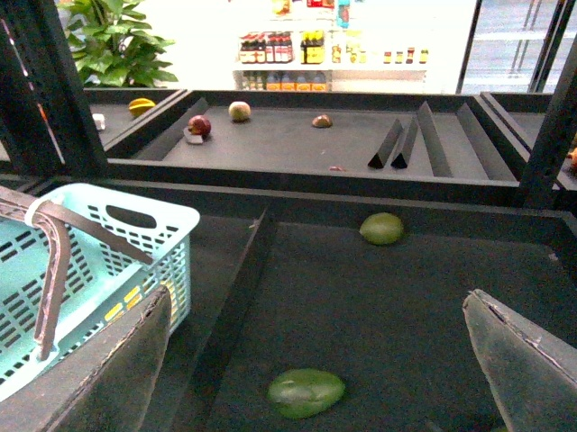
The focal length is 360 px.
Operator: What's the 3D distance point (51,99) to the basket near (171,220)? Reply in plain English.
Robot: The direct distance between point (51,99) and the basket near (171,220) works out to 560 mm.
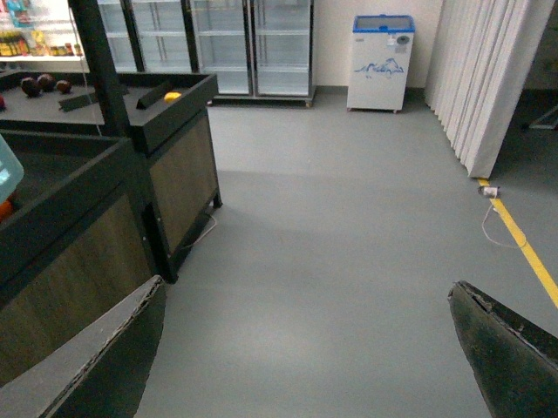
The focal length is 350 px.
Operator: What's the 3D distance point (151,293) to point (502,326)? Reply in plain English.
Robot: The direct distance between point (151,293) and point (502,326) works out to 85 mm.
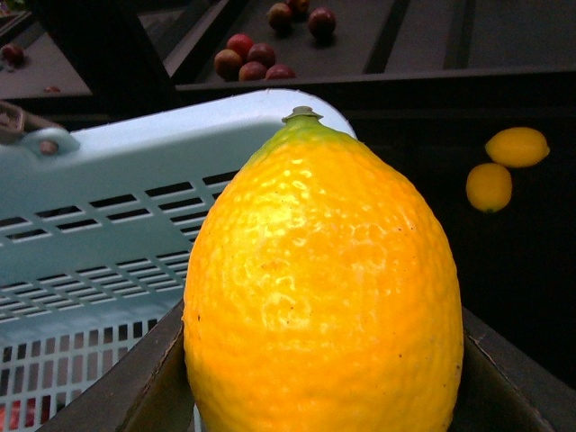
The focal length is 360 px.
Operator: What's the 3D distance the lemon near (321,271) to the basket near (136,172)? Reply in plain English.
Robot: The direct distance between the lemon near (321,271) and the basket near (136,172) works out to 136 mm.
